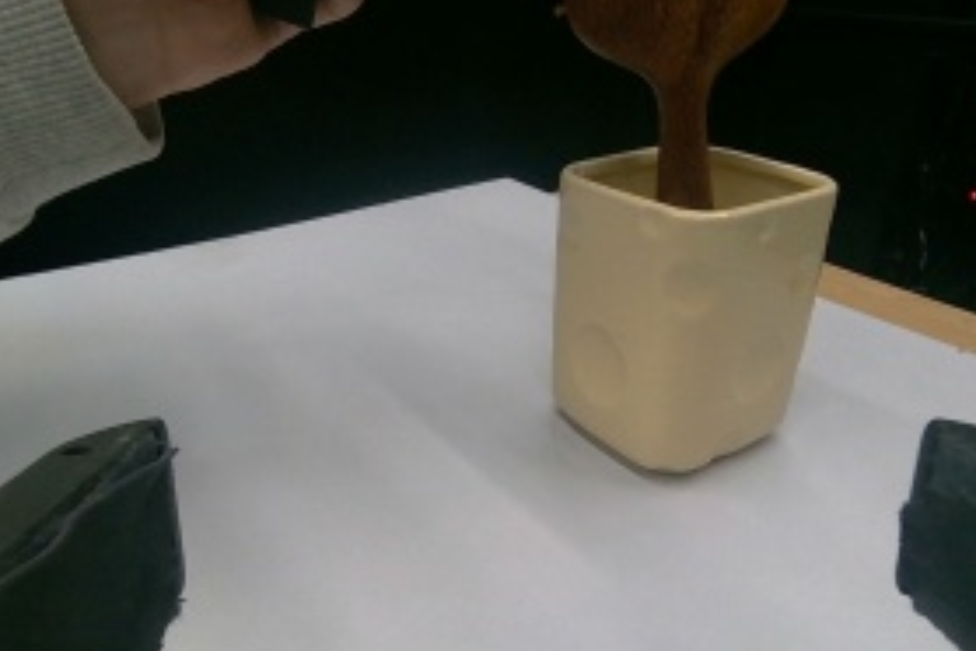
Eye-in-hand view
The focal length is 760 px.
open gripper how much for the cream square cup (centimetres)? Round it. Spell it out. Answer: ten centimetres
Estimate depth: the cream square cup. Report lengths in centimetres. Round it. Spell it out. Answer: twenty-six centimetres
